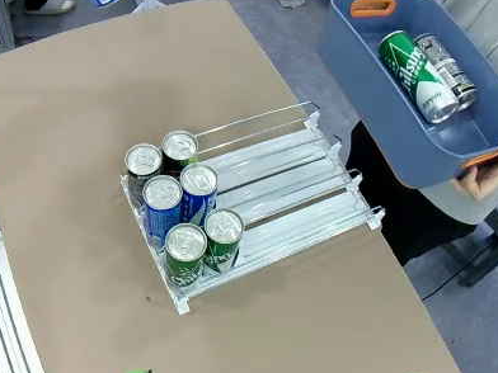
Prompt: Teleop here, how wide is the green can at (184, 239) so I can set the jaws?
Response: 47 mm

